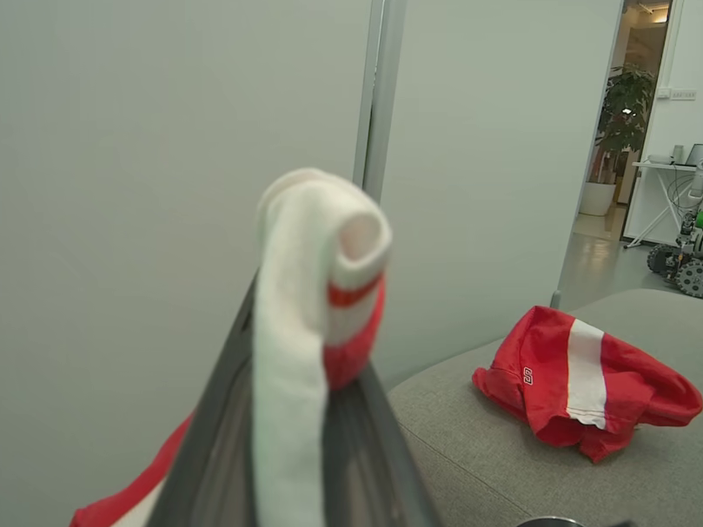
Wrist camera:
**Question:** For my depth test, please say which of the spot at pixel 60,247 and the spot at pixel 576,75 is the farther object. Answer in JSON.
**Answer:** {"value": "spot at pixel 576,75"}

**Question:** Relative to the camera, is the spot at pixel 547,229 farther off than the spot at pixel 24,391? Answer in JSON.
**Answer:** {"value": true}

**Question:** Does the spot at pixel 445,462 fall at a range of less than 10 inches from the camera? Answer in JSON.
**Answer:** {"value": false}

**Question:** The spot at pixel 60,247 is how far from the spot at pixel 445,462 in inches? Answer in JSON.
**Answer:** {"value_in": 20.2}

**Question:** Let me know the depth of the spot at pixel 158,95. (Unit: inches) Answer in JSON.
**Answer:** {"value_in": 19.3}

